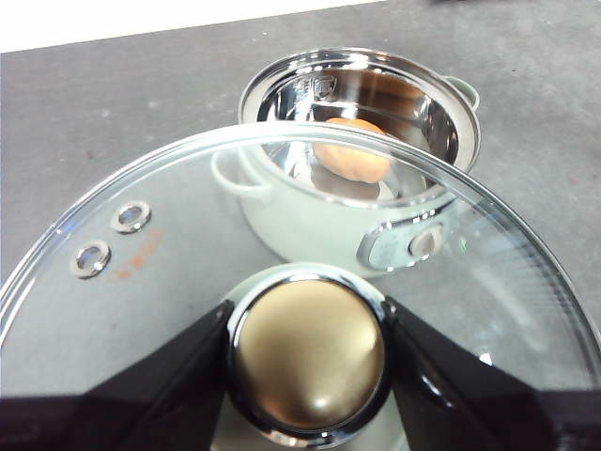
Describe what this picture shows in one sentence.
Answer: A clear lid with a round knob is held close to the camera by dark gripper fingers, with a shiny metal pot holding a tan, rounded item behind it on a grey surface.
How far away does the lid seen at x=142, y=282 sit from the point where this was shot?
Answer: 19.0 cm
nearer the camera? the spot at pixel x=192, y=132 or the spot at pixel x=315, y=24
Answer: The spot at pixel x=192, y=132
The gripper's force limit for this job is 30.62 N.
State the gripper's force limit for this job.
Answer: The gripper's force limit for this job is 30.62 N.
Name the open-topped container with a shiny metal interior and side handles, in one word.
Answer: Pot
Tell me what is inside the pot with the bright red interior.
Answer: The pot's interior is shiny silver metal rather than red, and it holds a tan, rounded item.
